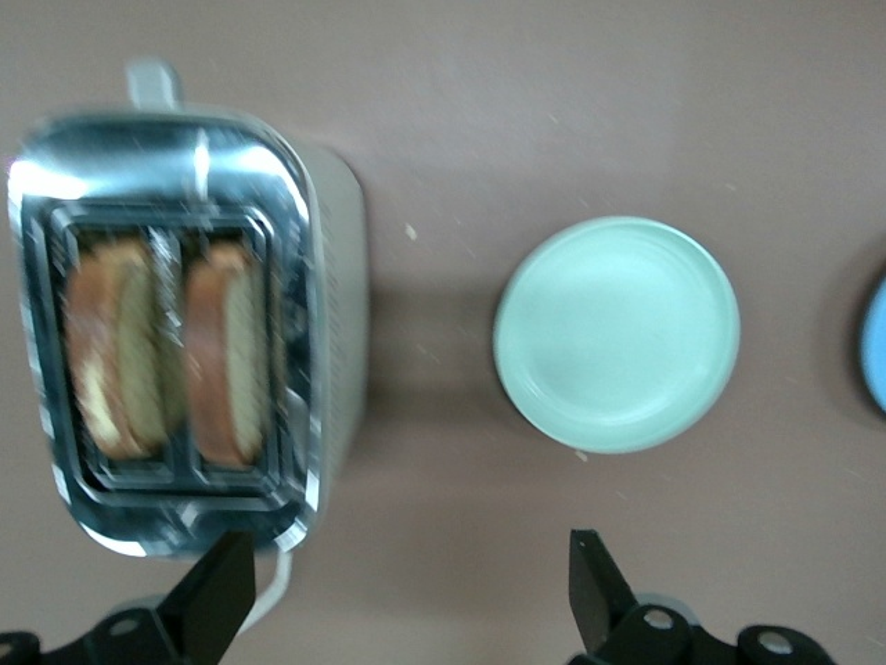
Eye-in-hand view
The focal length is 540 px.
If the camera were level and pointing due north, would the plate @ 616,335 be toward the east or west?
East
Would pulling the plate @ 616,335 to the left bring it closer to the centre of the photo?
Yes
